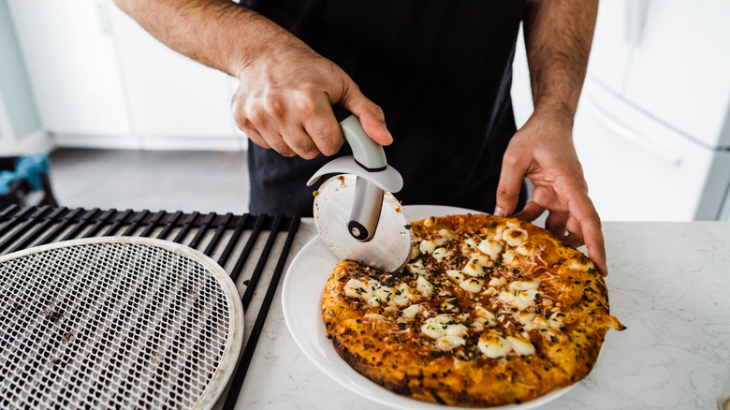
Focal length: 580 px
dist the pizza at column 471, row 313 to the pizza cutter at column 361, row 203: 0.140 m
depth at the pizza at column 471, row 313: 0.526 m
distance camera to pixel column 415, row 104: 0.772 m
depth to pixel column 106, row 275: 0.585 m
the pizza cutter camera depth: 0.538 m
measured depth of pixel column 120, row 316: 0.536 m
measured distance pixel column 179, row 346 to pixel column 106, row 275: 0.139 m
